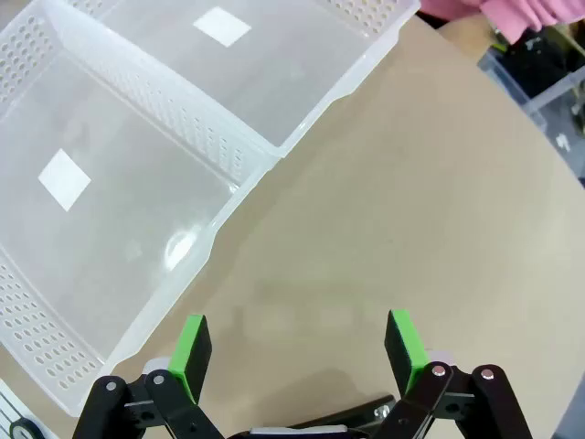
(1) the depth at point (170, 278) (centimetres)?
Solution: 17.9 cm.
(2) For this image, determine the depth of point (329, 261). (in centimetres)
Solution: 26.8 cm.
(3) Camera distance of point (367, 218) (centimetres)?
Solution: 27.9 cm.
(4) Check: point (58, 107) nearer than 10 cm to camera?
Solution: No.
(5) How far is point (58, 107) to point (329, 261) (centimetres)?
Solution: 29.1 cm.
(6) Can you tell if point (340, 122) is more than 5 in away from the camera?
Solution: Yes.
